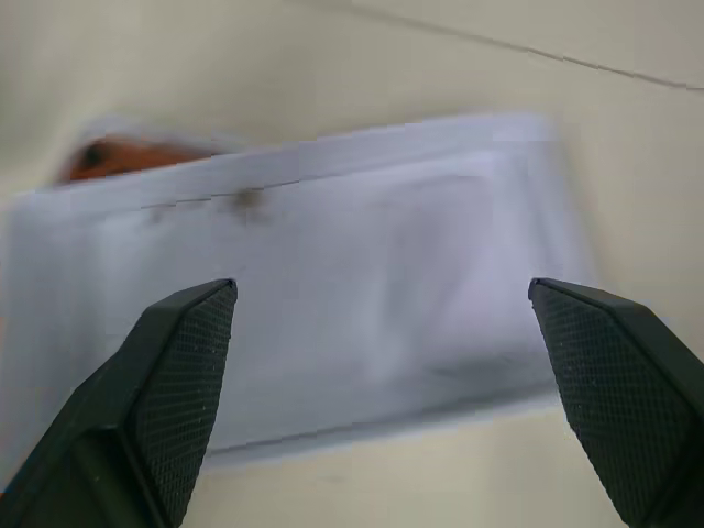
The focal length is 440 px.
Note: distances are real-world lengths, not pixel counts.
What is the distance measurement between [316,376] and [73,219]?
15.1cm

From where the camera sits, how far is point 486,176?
0.188 m

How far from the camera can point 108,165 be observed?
0.224 metres

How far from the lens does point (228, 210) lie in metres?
0.201

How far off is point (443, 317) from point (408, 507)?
68 millimetres

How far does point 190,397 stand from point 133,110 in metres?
0.213

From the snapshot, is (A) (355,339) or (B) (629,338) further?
(A) (355,339)

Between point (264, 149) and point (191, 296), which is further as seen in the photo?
point (264, 149)

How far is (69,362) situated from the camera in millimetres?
191

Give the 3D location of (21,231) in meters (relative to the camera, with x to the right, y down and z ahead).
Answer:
(-0.168, -0.017, 0.221)

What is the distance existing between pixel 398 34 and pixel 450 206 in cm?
10.1

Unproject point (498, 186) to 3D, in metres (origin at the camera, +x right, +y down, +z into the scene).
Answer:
(0.065, -0.033, 0.185)

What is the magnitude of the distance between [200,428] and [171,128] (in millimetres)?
190

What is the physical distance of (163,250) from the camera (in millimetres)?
200

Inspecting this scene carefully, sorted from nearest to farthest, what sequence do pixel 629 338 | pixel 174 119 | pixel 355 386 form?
pixel 629 338 < pixel 355 386 < pixel 174 119

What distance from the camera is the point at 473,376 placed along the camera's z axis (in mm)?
158

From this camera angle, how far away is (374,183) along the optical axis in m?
0.195

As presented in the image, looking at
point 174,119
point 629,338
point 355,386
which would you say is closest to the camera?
point 629,338

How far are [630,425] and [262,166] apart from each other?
17.2cm

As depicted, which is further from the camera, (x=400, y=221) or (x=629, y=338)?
(x=400, y=221)

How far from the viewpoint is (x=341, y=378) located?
6.63 inches

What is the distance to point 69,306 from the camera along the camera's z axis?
0.202 metres

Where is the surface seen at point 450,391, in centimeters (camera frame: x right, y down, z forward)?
(3.8, 4.6, 15.8)
